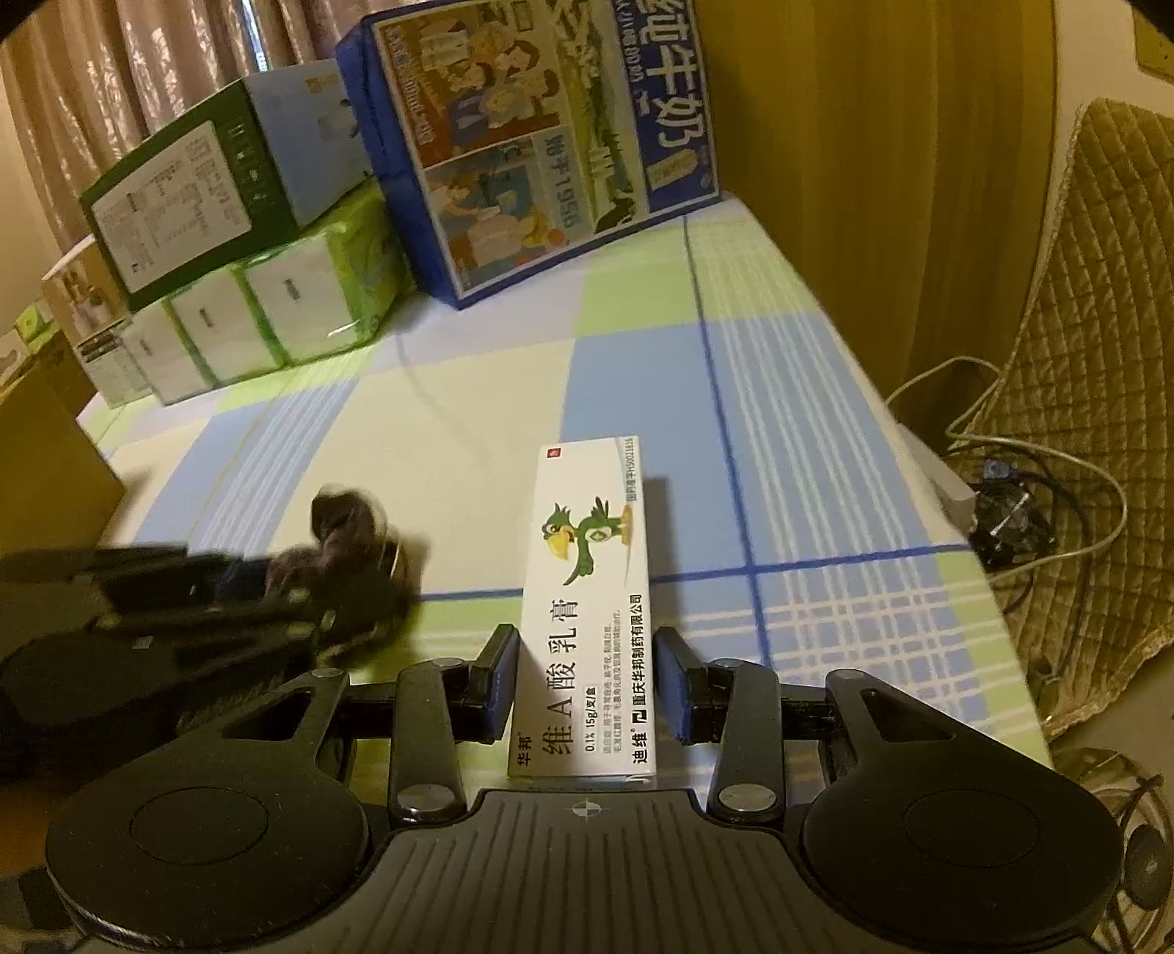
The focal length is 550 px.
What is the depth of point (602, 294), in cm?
34.9
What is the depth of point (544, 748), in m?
0.12
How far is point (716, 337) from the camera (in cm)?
29.3
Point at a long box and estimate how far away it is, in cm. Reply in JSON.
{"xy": [527, 133], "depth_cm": 32.1}
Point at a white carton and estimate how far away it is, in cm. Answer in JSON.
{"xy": [585, 717], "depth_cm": 12.2}
